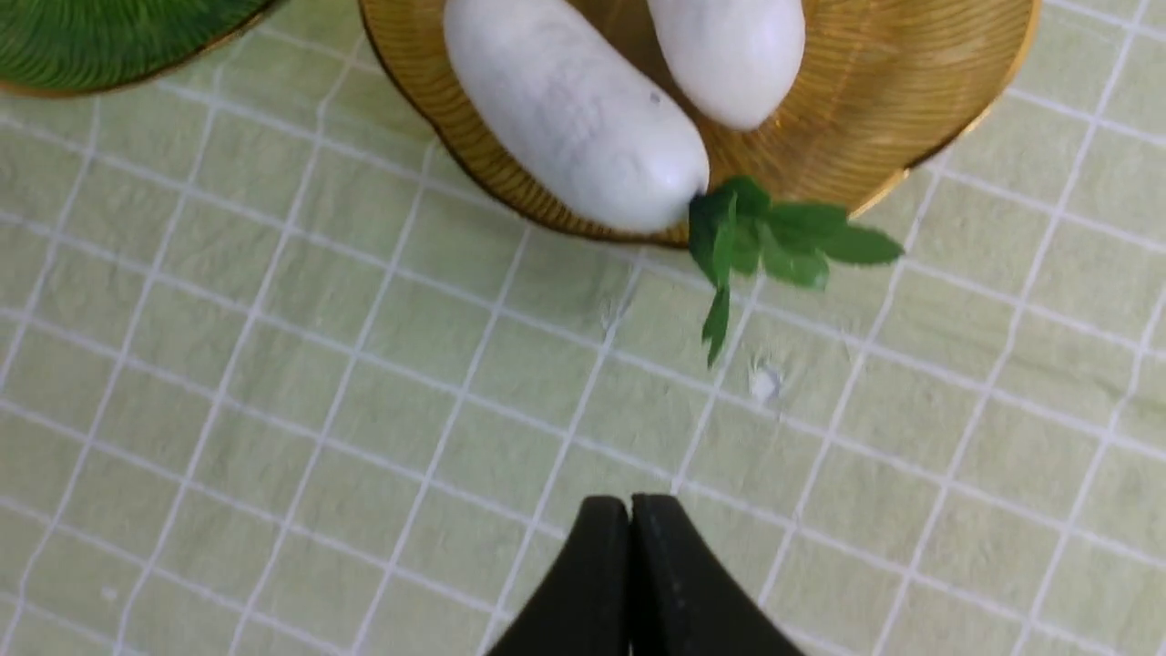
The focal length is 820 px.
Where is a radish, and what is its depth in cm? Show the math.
Pixel: (731, 39)
Opposite edges: (668, 65), (800, 65)
Size in the image = 800 - 668 = 132 px
Physical size ≈ 4.7 cm
Distance = focal length · physical size / size in the image = 820 · 4.7 / 132 = 29.2 cm
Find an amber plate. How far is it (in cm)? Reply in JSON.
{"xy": [913, 60], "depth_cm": 32.4}
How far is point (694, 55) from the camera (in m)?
0.295
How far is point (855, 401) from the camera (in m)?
0.335
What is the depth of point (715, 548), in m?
0.338
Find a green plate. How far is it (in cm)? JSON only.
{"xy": [83, 46], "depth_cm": 35.7}
